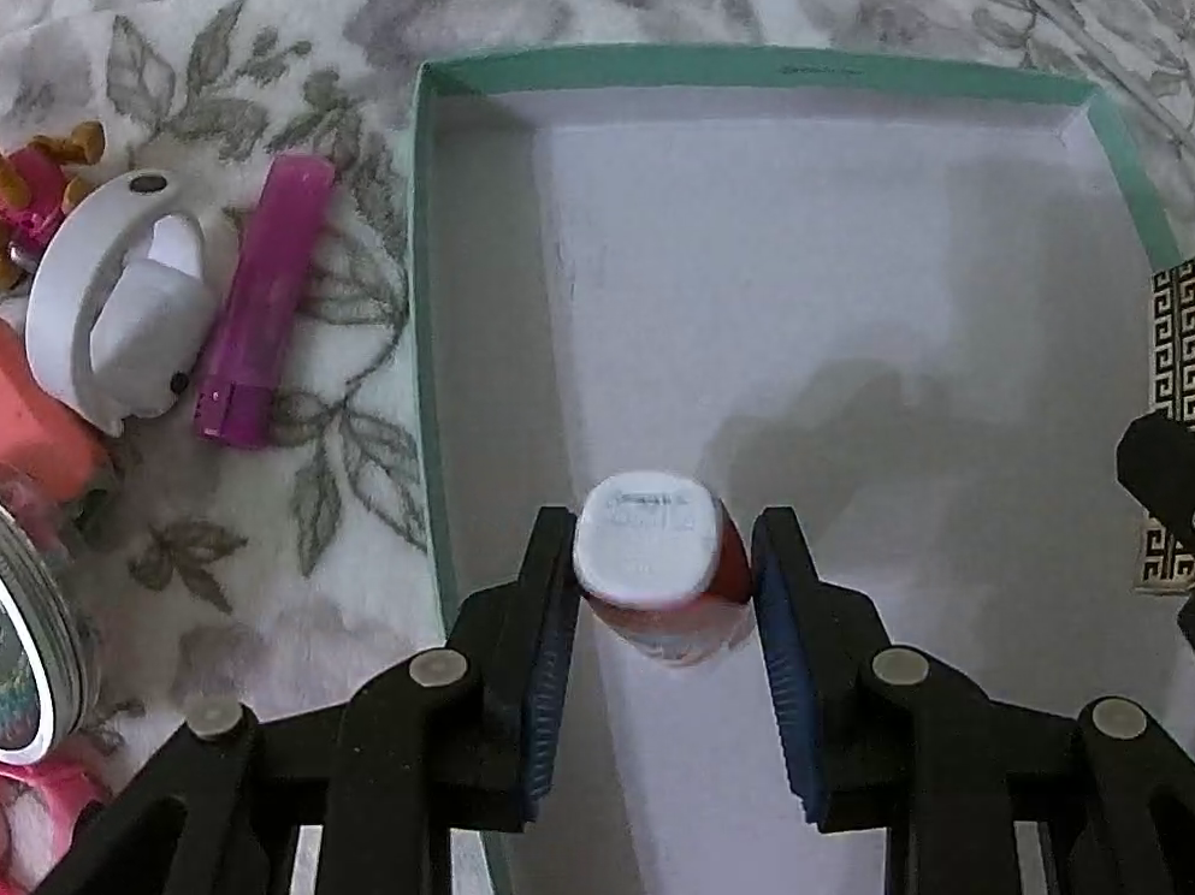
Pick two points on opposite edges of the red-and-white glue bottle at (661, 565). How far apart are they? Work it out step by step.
Real size ≈ 2.2 cm
Endpoints: (590, 604), (735, 525)
Size in pixels = √((735 - 590)² + (604 - 525)²) = 165 px
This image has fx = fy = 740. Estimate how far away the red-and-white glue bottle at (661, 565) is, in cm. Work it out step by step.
Distance from the camera = focal length · real size / size in pixels = 740 · 2.2 / 165 = 9.9 cm
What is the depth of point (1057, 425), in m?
0.20
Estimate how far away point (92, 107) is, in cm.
18.3
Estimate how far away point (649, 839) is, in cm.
14.4
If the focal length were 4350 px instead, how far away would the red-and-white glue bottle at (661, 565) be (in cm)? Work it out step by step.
Distance from the camera = focal length · real size / size in pixels = 4350 · 2.2 / 165 = 58.0 cm
